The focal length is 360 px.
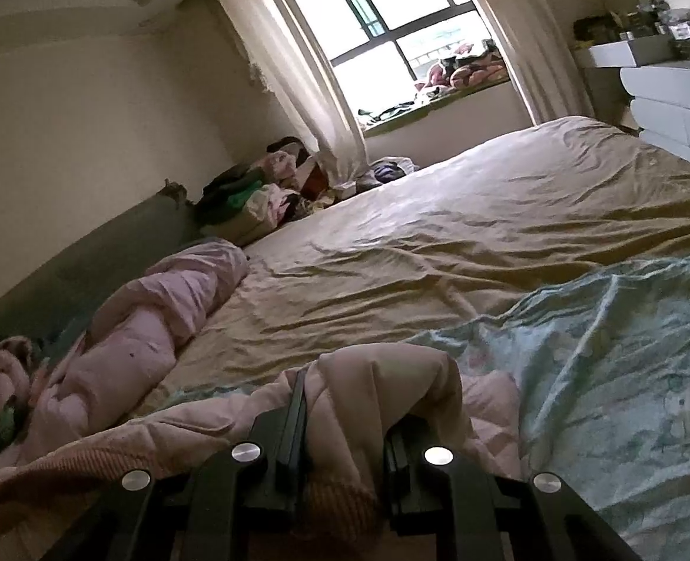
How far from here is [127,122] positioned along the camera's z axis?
2.135 m

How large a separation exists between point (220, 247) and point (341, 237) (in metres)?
0.465

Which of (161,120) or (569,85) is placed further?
(161,120)

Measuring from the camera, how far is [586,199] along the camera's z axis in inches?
24.14

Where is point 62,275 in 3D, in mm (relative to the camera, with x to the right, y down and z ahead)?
(-1352, -39, 1344)

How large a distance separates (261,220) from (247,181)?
1.027ft

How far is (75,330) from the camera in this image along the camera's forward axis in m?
1.015

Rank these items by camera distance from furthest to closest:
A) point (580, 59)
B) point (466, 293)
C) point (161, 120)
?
point (161, 120), point (580, 59), point (466, 293)

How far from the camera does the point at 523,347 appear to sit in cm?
40.3

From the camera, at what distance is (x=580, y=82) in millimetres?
1882

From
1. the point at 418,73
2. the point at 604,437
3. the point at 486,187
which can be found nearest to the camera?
the point at 604,437

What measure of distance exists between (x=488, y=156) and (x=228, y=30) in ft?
8.365

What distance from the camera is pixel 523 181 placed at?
86.5cm

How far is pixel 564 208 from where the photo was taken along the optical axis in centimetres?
63.1

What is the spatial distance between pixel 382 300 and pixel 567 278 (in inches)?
14.20

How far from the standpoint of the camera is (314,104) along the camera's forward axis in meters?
2.436

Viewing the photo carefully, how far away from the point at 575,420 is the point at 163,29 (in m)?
3.861

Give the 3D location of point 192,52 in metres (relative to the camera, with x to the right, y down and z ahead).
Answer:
(-1.355, -2.072, 2.565)

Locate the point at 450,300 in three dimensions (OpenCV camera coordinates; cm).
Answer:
(17.5, 3.2, 58.4)

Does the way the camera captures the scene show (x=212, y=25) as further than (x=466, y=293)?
Yes

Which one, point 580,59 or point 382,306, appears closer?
point 382,306

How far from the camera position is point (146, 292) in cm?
103.7

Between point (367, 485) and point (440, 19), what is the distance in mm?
3534
